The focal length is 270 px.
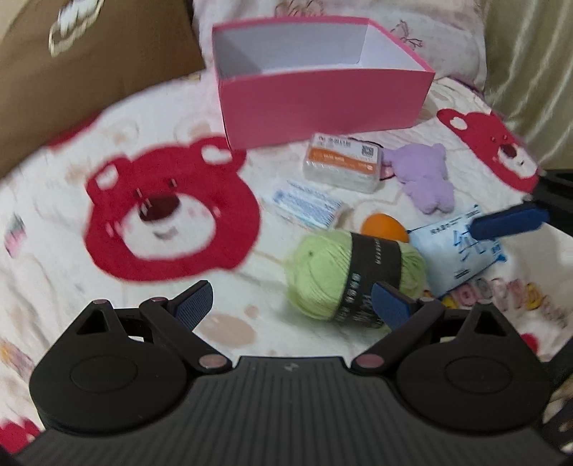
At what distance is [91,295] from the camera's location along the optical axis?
23.0 cm

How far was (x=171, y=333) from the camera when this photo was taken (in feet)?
0.233

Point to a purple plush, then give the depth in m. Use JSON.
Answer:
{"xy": [424, 176], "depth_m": 0.287}

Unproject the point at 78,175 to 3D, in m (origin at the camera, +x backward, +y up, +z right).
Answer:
(-0.317, 0.071, -0.328)

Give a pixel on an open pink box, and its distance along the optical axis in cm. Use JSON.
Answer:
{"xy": [322, 104], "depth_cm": 29.3}

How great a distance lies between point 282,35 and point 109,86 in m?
0.318

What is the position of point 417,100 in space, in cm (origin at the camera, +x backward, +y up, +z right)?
(-32.3, 17.1, 18.2)

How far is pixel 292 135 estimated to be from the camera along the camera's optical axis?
329 millimetres

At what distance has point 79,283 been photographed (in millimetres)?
236

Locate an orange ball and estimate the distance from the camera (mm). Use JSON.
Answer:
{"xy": [385, 227], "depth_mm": 251}

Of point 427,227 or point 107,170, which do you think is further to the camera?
point 107,170

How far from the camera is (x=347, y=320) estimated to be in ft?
0.652

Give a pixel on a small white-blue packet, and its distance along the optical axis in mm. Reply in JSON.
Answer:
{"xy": [307, 206], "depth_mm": 278}

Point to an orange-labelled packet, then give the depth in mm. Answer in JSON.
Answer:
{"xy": [341, 163], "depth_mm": 296}

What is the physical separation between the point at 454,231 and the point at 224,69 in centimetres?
43.2

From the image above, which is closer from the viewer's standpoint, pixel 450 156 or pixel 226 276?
pixel 226 276

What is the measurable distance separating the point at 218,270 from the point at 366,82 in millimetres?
265

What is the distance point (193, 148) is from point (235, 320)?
0.233 m

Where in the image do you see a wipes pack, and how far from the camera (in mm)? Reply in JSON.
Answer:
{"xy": [455, 251], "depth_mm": 249}

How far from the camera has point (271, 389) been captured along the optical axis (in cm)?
5.1

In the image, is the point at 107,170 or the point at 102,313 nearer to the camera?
the point at 102,313

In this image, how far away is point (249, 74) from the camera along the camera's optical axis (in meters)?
0.430

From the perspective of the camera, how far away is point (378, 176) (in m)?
0.294
